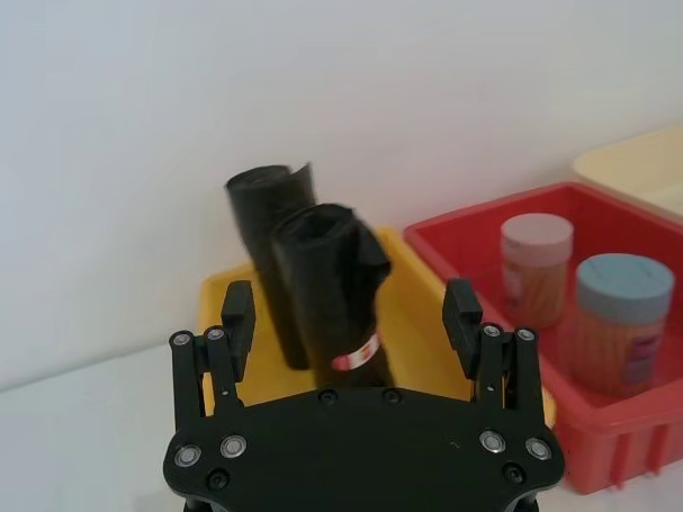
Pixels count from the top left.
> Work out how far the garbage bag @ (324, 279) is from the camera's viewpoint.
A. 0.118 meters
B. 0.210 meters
B.
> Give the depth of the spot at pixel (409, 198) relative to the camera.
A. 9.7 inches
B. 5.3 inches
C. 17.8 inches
C.
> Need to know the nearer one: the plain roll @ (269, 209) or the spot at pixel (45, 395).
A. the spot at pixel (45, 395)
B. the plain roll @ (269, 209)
B.
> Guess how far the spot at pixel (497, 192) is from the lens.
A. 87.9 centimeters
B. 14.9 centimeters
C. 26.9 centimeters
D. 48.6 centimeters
D.
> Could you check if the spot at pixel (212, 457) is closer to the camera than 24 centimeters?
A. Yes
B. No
A.
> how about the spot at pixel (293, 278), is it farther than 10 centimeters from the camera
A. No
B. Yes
B.
